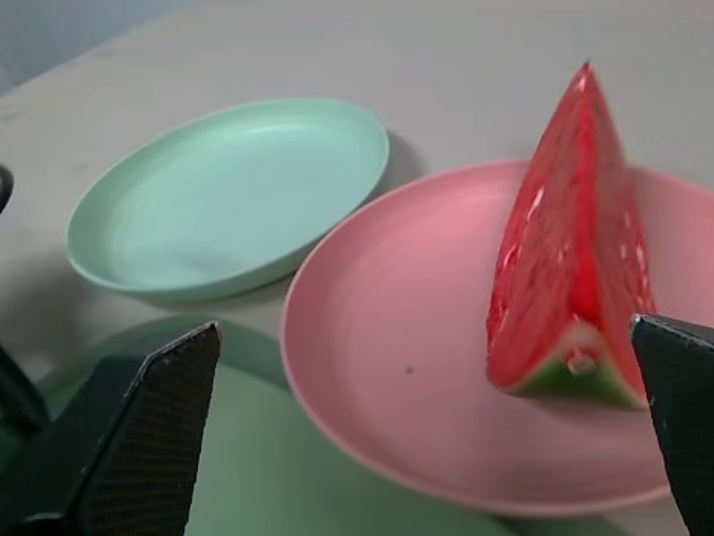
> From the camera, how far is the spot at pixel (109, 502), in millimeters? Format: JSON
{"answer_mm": 61}
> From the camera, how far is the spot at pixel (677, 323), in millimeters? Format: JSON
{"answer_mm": 92}
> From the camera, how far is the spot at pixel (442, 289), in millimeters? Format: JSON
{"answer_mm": 264}
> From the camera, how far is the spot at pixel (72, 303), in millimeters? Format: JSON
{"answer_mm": 336}
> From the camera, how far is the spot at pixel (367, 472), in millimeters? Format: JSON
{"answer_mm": 205}
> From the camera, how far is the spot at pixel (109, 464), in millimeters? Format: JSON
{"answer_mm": 61}
